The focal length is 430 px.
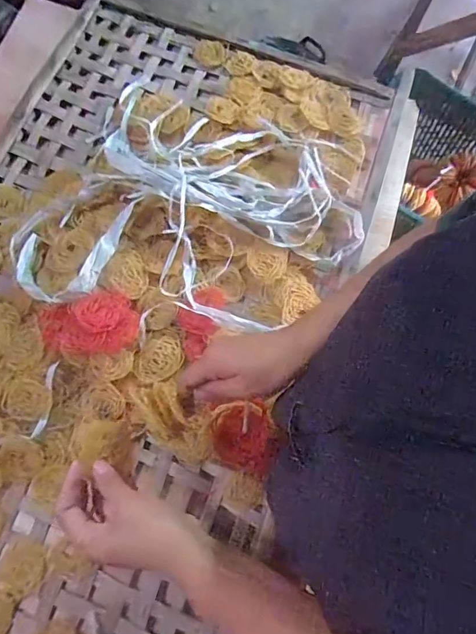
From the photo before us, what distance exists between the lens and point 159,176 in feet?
2.02

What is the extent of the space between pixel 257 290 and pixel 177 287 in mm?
115

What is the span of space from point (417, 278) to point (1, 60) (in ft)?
2.46

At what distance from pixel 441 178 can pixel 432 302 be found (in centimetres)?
102.7

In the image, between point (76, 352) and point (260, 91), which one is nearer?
point (76, 352)

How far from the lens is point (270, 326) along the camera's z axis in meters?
0.60

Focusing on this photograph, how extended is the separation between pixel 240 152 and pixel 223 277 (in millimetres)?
205

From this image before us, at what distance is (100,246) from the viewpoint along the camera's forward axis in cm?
59.7

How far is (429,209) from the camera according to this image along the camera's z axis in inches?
46.21

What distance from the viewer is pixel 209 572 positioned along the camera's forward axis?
36.3 centimetres

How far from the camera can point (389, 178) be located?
26.02 inches

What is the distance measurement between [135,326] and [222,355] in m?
0.23

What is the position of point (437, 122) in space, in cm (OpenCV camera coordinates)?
(59.5, -58.1, 123.9)

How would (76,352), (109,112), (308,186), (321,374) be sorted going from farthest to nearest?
(109,112) → (308,186) → (76,352) → (321,374)

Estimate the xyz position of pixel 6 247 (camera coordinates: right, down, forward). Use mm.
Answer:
(-339, -104, 650)

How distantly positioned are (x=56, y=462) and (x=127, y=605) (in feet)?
0.64

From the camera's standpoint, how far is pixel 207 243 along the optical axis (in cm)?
62.4

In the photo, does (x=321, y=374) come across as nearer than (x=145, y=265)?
Yes

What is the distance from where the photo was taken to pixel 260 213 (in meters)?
0.62

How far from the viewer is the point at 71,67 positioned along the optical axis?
738 mm

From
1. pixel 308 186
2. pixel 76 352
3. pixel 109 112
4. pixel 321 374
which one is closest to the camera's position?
pixel 321 374

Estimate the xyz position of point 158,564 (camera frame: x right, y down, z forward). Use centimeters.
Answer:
(-6.5, 20.4, 36.7)

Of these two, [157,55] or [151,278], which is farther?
[157,55]
